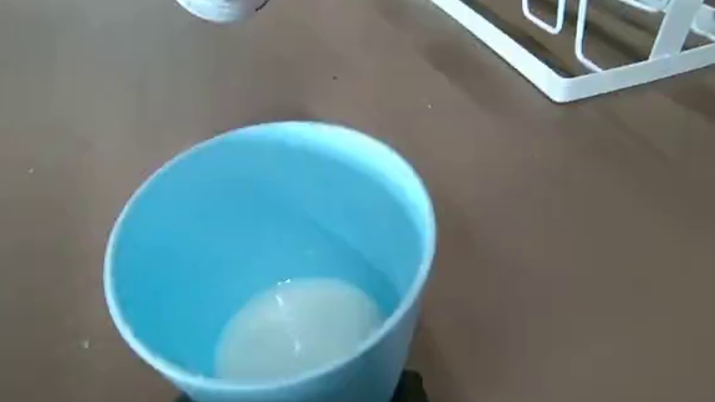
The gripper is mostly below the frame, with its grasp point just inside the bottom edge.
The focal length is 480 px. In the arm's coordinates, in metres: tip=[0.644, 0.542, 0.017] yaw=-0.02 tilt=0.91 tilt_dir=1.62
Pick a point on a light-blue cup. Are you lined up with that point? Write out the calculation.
Light-blue cup: pixel (271, 280)
Spot straight below the gripper: (308, 388)
Offset right in the image ≈ -0.012 m
Offset up in the image ≈ 0.032 m
Image right, in the arm's axes = (cos(yaw), sin(yaw)) = (cos(-0.02), sin(-0.02)) = (1.000, -0.020)
Image up, in the arm's axes = (-sin(yaw), cos(yaw)) = (0.020, 1.000)
Move = offset right · image right + offset up · image up = -0.012 · (1.000, -0.020) + 0.032 · (0.020, 1.000) = (-0.011, 0.032) m
New position = tip + move = (0.644, 0.542) + (-0.011, 0.032) = (0.633, 0.574) m
Length of the move = √((-0.011)² + 0.032²) = 0.034 m
Lined up (within 0.02 m)? 0.034 ≥ 0.02, so no
